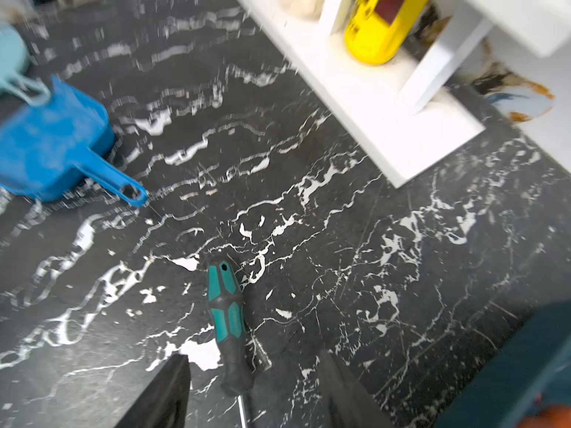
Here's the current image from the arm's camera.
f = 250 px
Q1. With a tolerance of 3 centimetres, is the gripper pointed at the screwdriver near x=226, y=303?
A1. nope

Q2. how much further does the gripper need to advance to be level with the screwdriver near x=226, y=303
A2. around 8.9 centimetres

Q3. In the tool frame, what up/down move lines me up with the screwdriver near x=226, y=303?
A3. down: 5.4 centimetres

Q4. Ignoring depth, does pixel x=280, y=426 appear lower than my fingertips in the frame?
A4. yep

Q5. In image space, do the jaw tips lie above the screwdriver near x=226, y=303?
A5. nope

